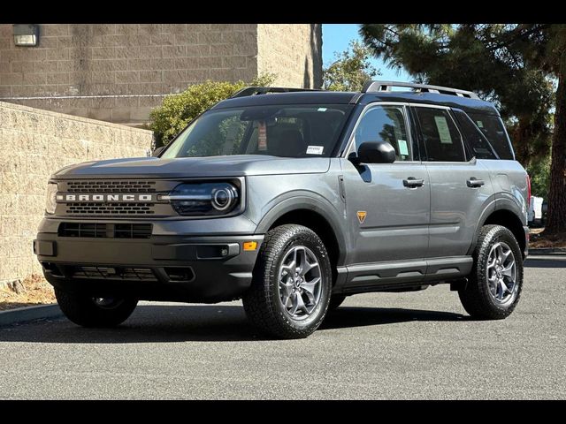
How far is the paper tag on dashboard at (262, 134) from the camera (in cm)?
1005.5
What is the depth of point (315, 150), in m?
9.72
